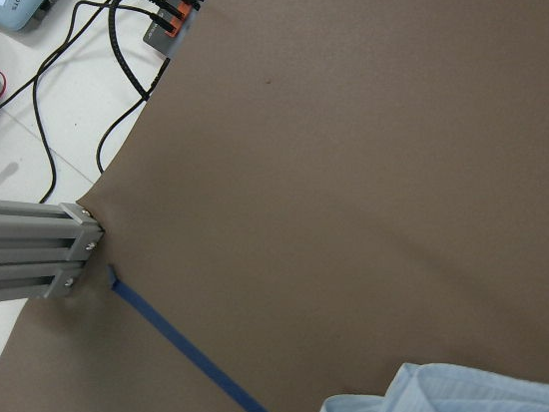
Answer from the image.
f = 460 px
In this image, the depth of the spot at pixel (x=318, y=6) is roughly twelve inches.
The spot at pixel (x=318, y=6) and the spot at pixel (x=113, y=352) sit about eleven inches from each other.
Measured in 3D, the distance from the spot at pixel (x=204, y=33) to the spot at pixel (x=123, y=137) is seven inches.
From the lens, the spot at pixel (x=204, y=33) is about thirteen inches away.
